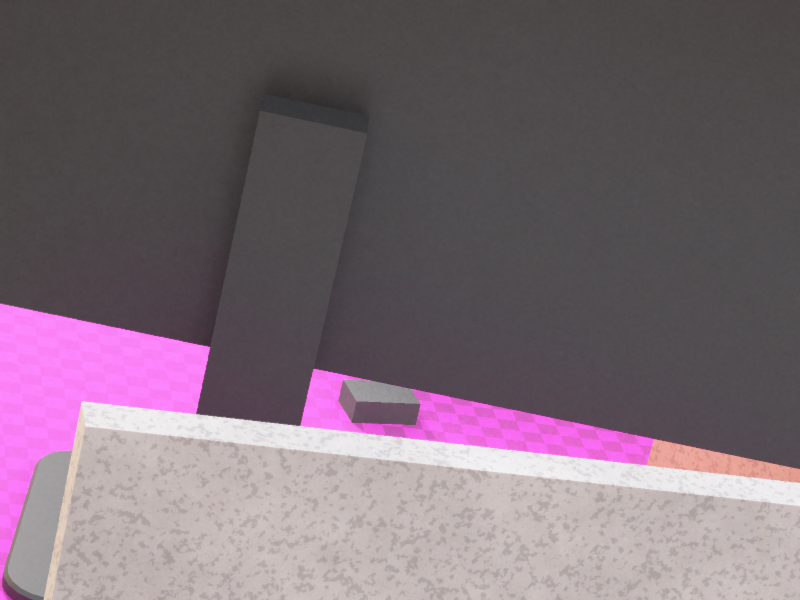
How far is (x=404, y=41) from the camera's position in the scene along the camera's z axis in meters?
1.44

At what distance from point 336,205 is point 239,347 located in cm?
9.5

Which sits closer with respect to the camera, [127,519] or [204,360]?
[127,519]

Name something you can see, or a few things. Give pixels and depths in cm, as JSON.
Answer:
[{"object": "block", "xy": [378, 403], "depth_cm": 176.3}]

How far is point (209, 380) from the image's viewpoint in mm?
1488

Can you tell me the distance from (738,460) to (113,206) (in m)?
0.39

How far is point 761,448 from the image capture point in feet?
5.01

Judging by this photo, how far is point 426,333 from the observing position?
59.19 inches

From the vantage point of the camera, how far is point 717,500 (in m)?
1.15

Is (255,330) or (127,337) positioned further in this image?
(127,337)

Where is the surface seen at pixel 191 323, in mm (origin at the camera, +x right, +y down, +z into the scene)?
(-110, 12, 1504)

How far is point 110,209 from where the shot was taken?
4.851ft

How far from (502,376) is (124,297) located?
0.670ft

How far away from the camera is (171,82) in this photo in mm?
1449

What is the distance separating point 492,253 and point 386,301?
0.203 ft

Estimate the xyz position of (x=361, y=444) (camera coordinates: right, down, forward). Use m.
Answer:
(-0.015, 0.057, 1.118)

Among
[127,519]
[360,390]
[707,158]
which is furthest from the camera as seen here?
[360,390]

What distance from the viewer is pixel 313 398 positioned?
1.78 m
